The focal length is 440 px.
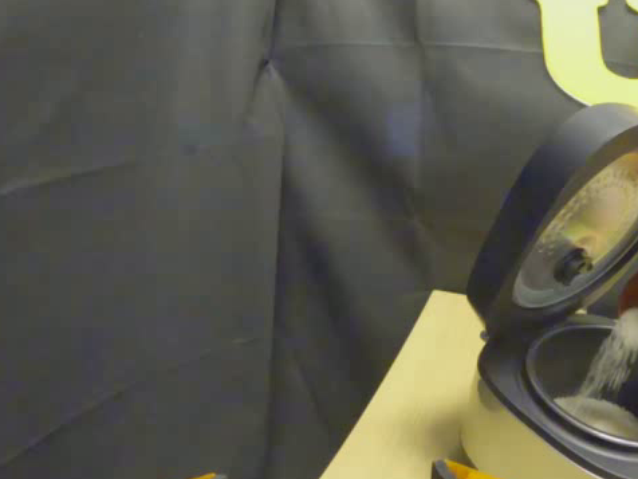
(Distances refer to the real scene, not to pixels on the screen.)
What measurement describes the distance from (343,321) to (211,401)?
1.285ft

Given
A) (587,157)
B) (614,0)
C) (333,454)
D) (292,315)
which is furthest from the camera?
(333,454)

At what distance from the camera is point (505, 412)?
33.3 cm

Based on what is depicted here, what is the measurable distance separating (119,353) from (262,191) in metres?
0.450

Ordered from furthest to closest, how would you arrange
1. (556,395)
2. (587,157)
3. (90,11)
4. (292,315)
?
(292,315)
(90,11)
(556,395)
(587,157)

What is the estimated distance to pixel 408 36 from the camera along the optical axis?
2.600ft

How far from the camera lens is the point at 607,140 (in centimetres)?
24.6

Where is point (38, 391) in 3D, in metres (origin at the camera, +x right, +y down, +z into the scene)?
(-0.420, 0.242, 0.497)

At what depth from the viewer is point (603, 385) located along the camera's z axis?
415mm

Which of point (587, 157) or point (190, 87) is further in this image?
point (190, 87)

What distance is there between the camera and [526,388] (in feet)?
1.108

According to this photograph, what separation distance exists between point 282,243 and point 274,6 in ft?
2.057

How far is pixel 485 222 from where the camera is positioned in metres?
0.837

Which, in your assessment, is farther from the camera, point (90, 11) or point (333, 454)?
point (333, 454)

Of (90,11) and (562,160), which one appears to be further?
(90,11)

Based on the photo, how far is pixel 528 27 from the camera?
2.271ft

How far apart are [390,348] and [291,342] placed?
9.87 inches

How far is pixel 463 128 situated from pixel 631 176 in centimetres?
51.2

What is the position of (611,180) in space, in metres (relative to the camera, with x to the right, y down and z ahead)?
(0.266, -0.068, 0.323)

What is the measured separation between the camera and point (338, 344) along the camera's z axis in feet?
3.434

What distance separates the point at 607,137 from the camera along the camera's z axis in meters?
0.247

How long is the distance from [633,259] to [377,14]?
729mm

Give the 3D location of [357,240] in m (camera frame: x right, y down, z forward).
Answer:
(0.084, 0.003, 0.945)
